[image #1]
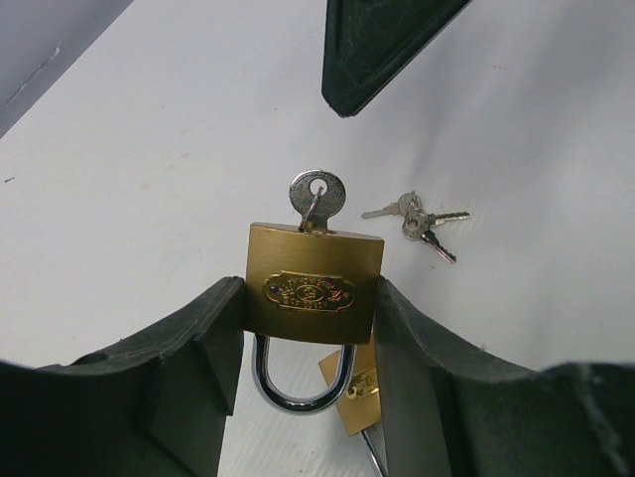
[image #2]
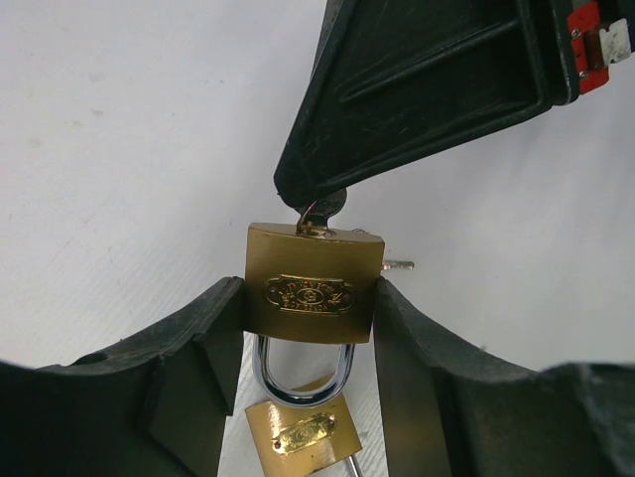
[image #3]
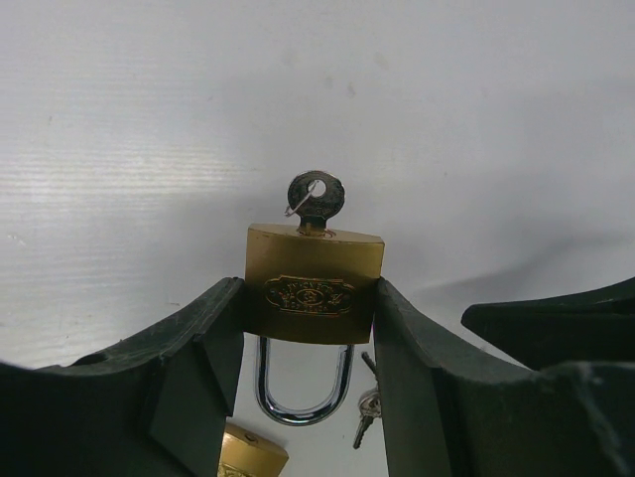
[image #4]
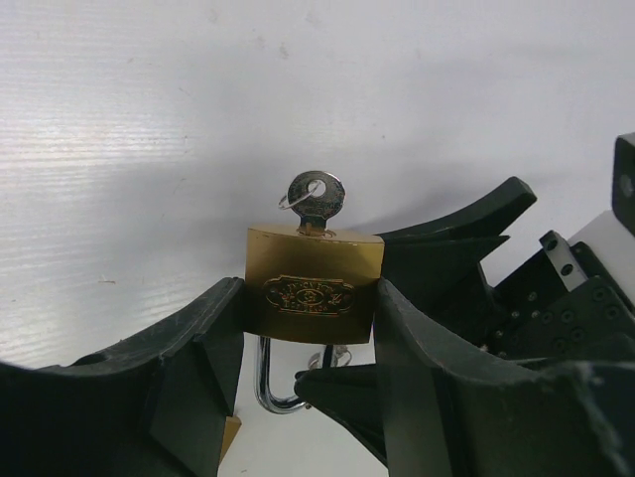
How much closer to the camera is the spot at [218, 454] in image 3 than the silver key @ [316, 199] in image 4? 0.030 m
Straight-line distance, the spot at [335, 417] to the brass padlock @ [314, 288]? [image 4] Approximately 0.064 m
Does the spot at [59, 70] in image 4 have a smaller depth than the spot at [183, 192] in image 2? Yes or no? Yes
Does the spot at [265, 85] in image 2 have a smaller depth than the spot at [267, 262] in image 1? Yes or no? No
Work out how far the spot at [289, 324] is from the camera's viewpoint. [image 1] Approximately 0.096 m
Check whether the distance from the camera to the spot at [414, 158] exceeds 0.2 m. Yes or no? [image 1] Yes
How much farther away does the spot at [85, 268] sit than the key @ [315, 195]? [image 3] Approximately 0.089 m
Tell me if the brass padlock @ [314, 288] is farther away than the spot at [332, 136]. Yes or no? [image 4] No
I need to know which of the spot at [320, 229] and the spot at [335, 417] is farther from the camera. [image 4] The spot at [335, 417]
